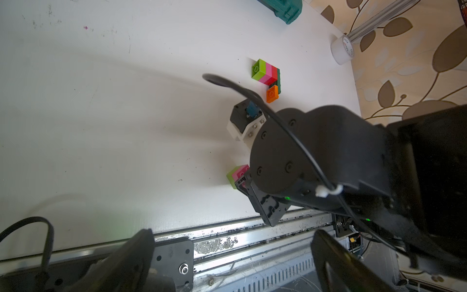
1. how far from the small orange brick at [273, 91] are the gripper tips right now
about 365 mm
